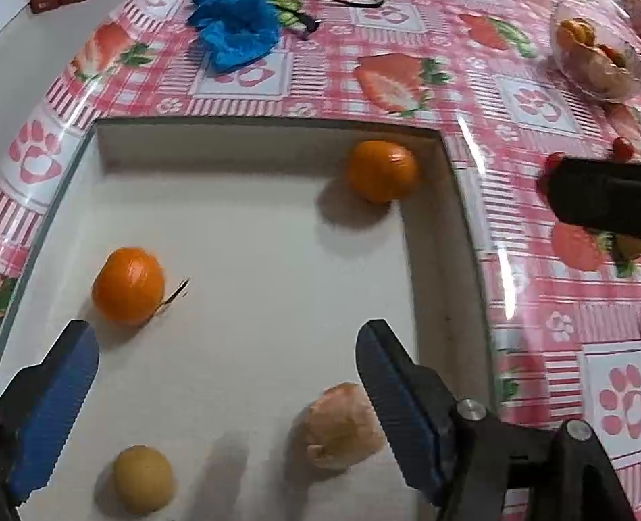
Operator: How much more distant from the viewpoint is pixel (292, 286) than pixel (37, 399)?
(A) 18.3 in
(B) 9.7 in
(C) 5.2 in
(D) 2.7 in
Robot: (C)
Operator: Which one's further back, pixel (411, 455) or pixel (450, 30)?
(A) pixel (411, 455)
(B) pixel (450, 30)
Robot: (B)
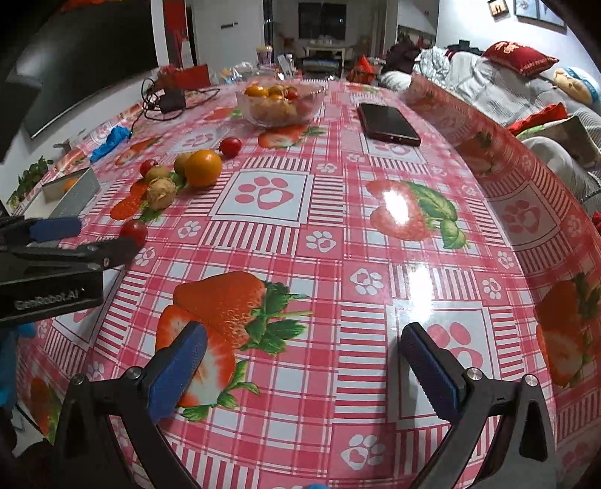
Operator: How much more distant from the viewpoint is pixel (182, 123) than pixel (209, 360)?
(A) 16.2 in
(B) 9.4 in
(C) 5.4 in
Robot: (B)
Operator: Which one's further back, pixel (170, 372) or pixel (315, 239)?
(A) pixel (170, 372)
(B) pixel (315, 239)
Robot: (B)
